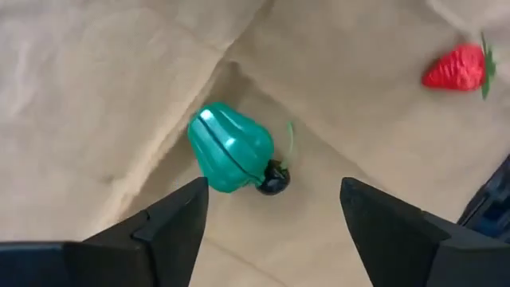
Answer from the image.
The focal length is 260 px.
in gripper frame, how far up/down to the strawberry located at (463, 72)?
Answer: Up 4.4 centimetres.
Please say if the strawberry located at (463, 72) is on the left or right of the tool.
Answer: Right.
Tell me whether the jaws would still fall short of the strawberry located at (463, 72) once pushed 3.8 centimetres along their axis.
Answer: Yep.
